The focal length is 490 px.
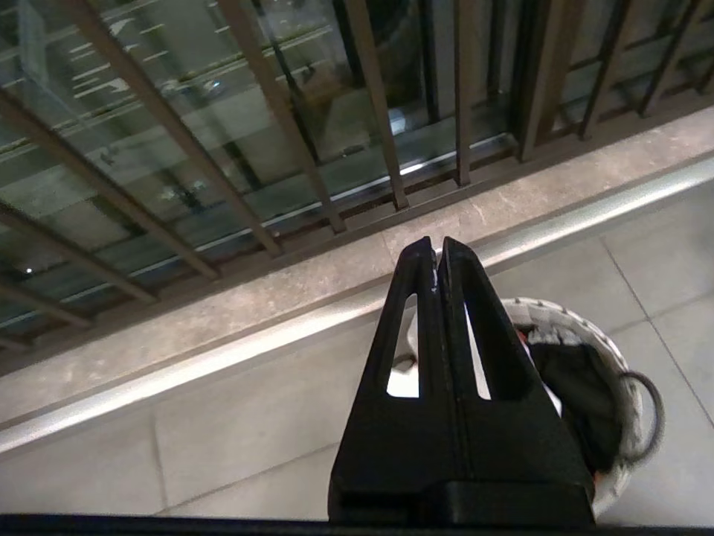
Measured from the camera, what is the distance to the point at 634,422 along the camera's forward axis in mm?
697

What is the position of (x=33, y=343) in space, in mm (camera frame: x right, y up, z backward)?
(-586, -138, -921)

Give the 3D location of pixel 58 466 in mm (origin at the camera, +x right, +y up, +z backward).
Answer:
(-680, -453, -1148)

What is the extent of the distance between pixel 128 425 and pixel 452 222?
0.88 metres

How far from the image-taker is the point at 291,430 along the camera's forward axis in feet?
3.63

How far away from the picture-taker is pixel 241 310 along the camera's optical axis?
94.8 centimetres

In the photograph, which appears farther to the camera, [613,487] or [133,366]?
[133,366]

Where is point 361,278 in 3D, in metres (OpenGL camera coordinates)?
(0.009, -0.019, -0.927)

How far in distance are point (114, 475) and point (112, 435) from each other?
8.7cm

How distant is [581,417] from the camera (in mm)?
740

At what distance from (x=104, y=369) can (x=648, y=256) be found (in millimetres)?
1176

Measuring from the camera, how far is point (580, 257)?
108.9 centimetres

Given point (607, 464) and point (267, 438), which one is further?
point (267, 438)

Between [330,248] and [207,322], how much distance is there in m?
0.27

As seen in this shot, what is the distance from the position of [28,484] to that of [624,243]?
146.9 centimetres

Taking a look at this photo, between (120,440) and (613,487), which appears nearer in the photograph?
(613,487)

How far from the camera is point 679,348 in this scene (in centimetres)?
100.4

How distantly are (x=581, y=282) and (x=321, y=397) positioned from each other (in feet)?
2.13

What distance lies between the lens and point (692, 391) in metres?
0.98

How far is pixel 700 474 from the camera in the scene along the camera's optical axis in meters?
0.93

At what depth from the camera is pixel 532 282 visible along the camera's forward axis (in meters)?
1.09
